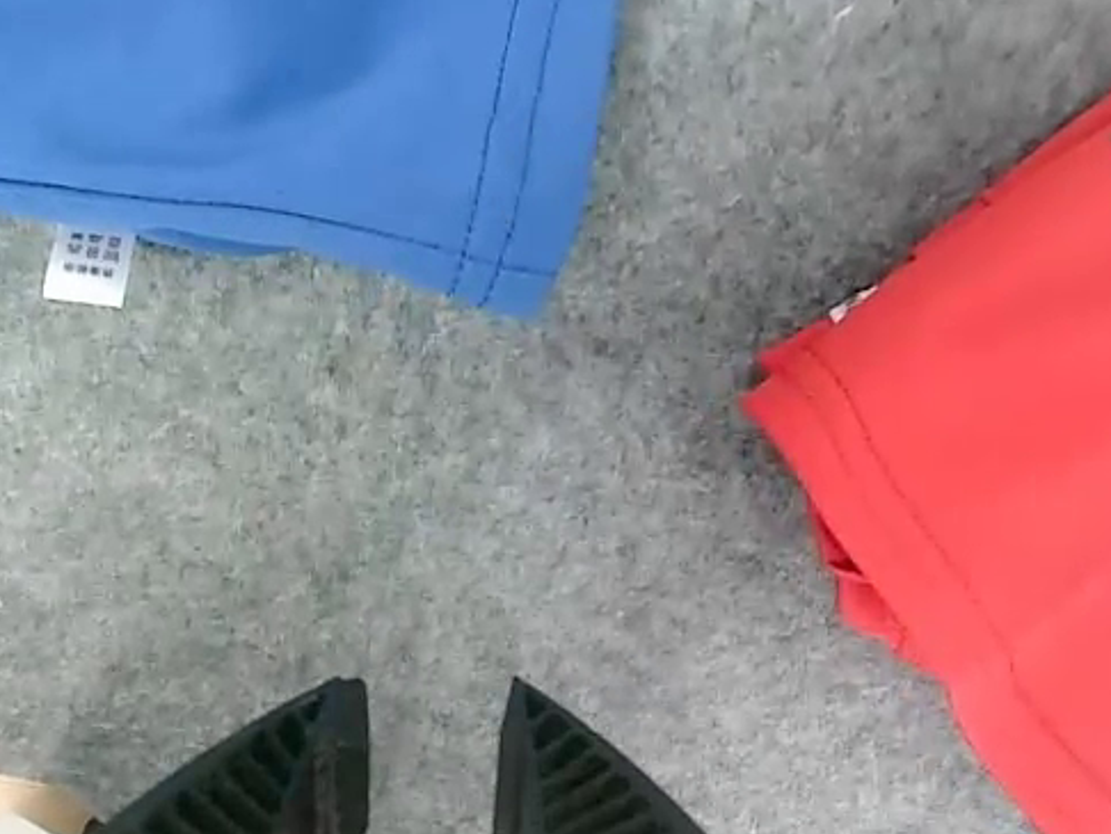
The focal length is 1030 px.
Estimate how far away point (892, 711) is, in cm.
25.0
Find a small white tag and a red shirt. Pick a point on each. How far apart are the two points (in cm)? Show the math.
Small white tag: pixel (90, 261), depth ≈ 20.1 cm
Red shirt: pixel (984, 522), depth ≈ 20.8 cm
Gap in the image plane ≈ 18.4 cm
Depth gap = 20.8 - 20.1 = 0.7 cm
Straight-line distance = sqrt(gap in the image plane^2 + depth gap^2) = sqrt(18.4^2 + 0.7^2) = 18.4 cm
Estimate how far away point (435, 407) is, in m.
0.216
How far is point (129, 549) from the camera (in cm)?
21.9
